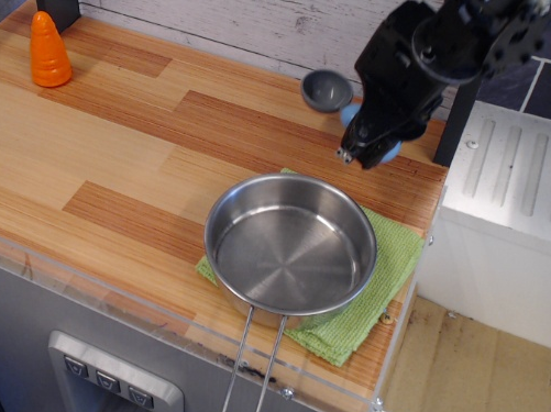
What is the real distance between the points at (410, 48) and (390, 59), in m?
0.017
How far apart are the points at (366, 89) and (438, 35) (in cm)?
5.7
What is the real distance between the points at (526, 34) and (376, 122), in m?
0.093
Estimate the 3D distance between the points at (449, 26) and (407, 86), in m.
0.048
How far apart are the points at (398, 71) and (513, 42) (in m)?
0.066
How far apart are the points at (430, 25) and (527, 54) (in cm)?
4.9
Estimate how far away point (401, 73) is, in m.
0.369
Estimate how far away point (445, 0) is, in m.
0.344
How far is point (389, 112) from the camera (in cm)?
38.4
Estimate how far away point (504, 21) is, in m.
0.321
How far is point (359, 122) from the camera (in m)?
0.378
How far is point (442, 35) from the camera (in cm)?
33.9
